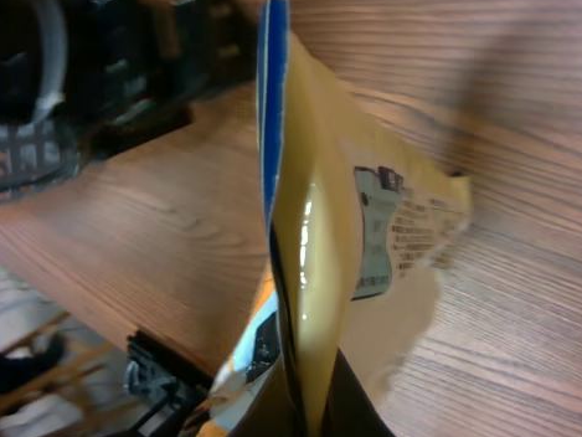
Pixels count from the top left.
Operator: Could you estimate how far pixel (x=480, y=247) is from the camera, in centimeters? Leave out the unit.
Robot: 28.2
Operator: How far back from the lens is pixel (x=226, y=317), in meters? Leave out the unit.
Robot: 0.447
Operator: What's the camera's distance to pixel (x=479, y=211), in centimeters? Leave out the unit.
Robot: 27.5
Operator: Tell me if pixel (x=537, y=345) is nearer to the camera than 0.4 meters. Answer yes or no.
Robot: yes
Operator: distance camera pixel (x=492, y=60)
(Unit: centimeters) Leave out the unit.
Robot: 24.6
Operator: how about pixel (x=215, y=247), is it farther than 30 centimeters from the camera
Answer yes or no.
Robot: yes
